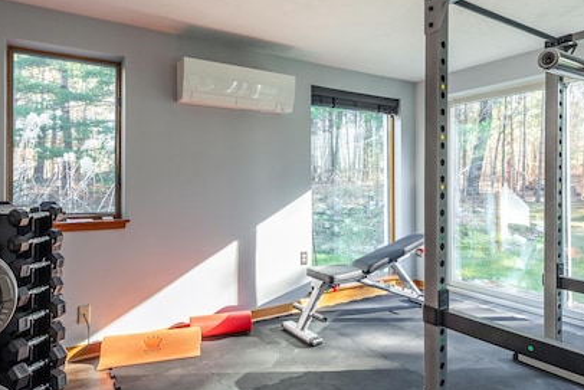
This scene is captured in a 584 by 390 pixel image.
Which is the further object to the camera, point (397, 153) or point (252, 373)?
point (397, 153)

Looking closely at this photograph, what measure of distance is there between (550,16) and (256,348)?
2999 mm

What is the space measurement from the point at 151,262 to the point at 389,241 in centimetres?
246

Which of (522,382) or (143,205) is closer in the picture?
(522,382)

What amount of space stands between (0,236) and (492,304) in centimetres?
376

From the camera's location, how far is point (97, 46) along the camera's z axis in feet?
9.16

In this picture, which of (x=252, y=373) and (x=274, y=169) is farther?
(x=274, y=169)

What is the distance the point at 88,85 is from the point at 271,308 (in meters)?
2.22

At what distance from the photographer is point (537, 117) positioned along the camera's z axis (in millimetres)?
3490

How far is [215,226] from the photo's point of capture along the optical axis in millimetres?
3281

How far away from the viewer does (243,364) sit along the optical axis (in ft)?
8.72

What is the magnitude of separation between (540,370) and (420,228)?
212 cm

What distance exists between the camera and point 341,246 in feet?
13.5

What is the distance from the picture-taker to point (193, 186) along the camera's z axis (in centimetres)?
318

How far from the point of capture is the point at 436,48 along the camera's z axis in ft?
5.53

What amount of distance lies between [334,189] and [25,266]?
2.66 meters

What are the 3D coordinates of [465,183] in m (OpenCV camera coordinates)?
(1.80, -0.12, 4.12)

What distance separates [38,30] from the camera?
261 centimetres

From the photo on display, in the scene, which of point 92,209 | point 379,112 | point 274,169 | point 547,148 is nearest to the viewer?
point 547,148

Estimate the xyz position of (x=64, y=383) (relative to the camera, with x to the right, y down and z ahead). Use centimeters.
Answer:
(-116, 96, 223)

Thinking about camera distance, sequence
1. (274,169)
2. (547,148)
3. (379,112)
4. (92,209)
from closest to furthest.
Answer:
(547,148) → (92,209) → (274,169) → (379,112)

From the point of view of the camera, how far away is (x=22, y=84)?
2705mm

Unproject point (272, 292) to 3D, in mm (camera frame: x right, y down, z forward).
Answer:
(-156, 831, 3576)
